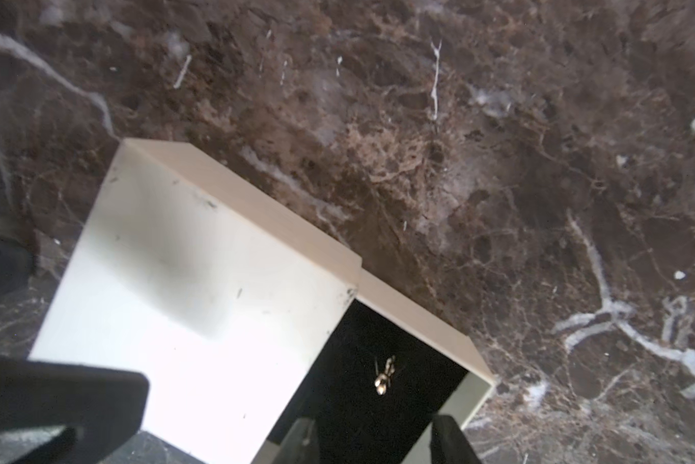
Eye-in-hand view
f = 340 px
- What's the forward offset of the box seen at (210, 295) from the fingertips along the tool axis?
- 1.0 inches.
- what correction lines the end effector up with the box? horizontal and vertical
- Jog 2.0 inches to the left and 1.1 inches up.
